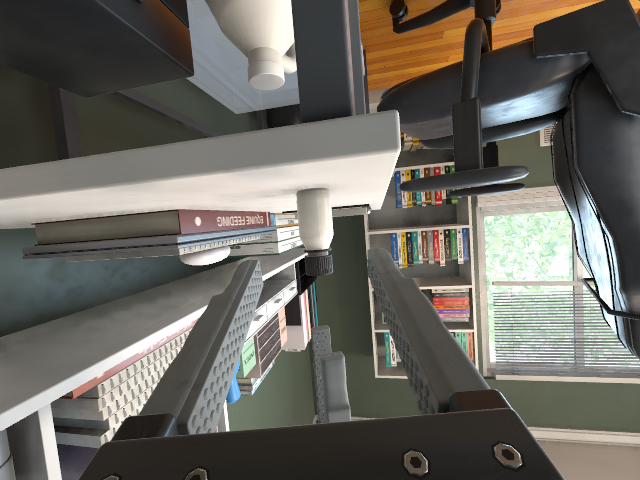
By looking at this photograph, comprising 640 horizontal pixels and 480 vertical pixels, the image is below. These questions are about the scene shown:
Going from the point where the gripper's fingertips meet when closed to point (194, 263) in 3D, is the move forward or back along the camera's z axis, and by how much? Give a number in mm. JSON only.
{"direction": "forward", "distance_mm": 261}

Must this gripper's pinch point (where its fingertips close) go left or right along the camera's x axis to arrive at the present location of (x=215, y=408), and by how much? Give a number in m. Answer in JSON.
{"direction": "left", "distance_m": 0.028}

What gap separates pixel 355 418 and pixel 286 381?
2.930 feet

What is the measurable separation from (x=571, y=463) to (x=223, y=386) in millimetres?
2686

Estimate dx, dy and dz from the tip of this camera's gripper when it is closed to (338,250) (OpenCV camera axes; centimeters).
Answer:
(14.3, 6.4, 204.2)

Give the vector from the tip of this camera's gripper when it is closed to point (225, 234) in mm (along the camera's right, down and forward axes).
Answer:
(-137, -24, 266)

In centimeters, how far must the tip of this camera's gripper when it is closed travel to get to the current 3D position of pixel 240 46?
31.9

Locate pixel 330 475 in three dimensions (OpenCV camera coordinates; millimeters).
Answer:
(2, 39, 48)

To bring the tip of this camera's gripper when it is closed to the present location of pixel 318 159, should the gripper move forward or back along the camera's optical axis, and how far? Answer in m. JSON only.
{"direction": "back", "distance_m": 0.037}

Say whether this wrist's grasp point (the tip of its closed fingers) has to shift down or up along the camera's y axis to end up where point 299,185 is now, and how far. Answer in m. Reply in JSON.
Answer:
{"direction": "up", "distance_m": 0.055}

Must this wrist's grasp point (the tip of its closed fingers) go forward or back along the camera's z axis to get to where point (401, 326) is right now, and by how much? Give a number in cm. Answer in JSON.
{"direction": "back", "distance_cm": 6.7}

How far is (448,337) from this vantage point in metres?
0.090

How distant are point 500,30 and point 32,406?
5.948ft

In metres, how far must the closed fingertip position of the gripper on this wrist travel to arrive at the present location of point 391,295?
0.060

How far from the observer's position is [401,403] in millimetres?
2214

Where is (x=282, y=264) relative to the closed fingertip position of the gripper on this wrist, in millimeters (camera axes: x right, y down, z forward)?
(-122, 66, 811)

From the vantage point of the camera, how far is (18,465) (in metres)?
0.307

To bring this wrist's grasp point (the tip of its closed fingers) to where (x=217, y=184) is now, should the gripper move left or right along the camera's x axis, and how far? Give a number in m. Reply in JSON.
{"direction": "left", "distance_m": 0.058}

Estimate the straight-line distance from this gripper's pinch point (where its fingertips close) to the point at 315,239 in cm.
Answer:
6.8

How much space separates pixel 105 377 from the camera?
0.363 m
